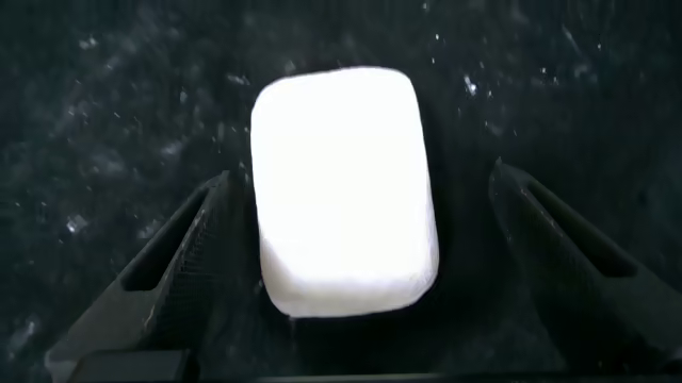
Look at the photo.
depth to the point at (343, 28) - 15 centimeters
deeper of the point at (506, 135) and the point at (505, 175) - the point at (506, 135)
viewer distance to the point at (500, 335) - 13 centimeters
the point at (564, 197) camera depth - 14 centimeters
